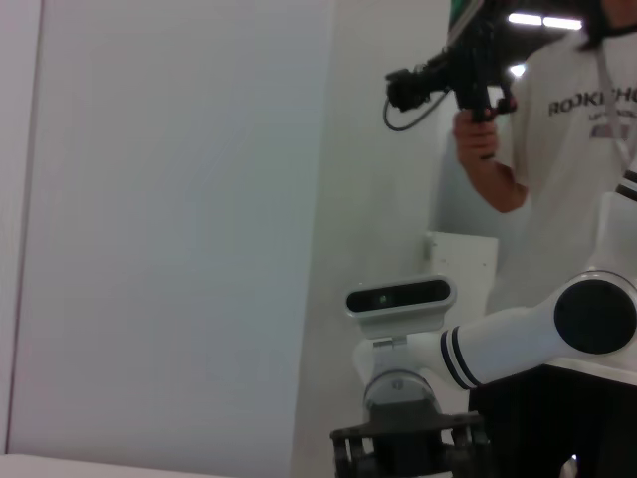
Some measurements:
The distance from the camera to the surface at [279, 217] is 0.832 metres.
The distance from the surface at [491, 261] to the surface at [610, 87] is 0.925 metres.
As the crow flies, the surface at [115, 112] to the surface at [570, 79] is 0.718 metres.
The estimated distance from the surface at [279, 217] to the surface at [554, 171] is 0.483 metres.
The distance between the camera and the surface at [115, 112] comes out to 0.816 metres.
